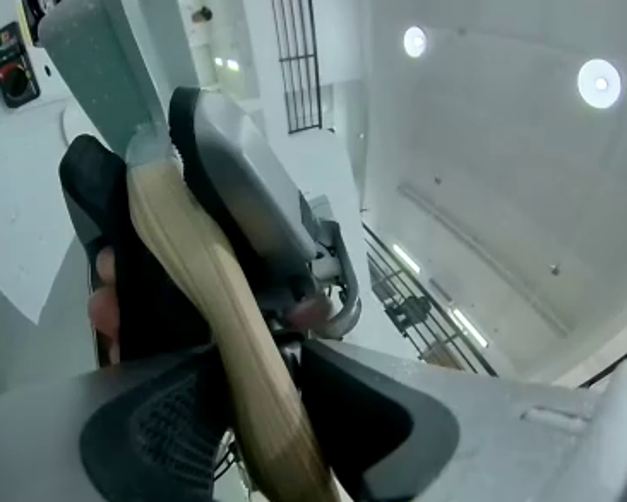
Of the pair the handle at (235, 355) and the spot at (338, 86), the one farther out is the spot at (338, 86).
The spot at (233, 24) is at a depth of 3.46 m.
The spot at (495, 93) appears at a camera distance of 3.32 m.
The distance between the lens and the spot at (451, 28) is 3.20 m.
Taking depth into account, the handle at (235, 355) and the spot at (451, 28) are 5.34 m apart.
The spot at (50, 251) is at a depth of 0.31 m.
